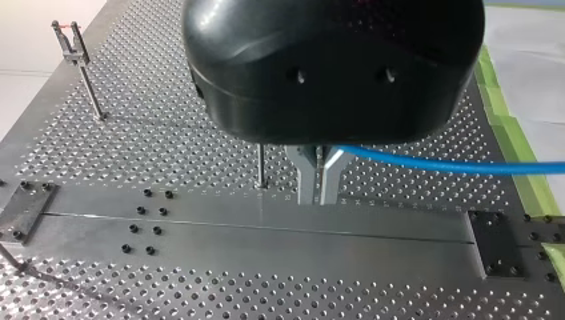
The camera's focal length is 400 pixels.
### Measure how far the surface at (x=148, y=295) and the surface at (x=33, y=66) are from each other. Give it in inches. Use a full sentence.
A string stretched from the surface at (x=148, y=295) to the surface at (x=33, y=66) would measure 68.9 in.

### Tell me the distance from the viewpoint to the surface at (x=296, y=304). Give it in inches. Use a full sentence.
The estimated depth of the surface at (x=296, y=304) from the camera is 18.7 in.

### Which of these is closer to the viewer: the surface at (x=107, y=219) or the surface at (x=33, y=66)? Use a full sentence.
Depth-wise, of the surface at (x=107, y=219) and the surface at (x=33, y=66), the nearer is the surface at (x=107, y=219).

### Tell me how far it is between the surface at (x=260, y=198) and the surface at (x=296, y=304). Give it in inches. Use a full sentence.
The surface at (x=296, y=304) lies at a distance from the surface at (x=260, y=198) of about 6.4 in.

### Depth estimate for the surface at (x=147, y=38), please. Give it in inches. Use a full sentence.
The estimated depth of the surface at (x=147, y=38) from the camera is 33.1 in.

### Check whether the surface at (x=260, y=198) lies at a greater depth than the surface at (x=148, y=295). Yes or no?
yes

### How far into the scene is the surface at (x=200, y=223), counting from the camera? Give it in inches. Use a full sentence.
The distance from the camera to the surface at (x=200, y=223) comes out to 21.4 in.

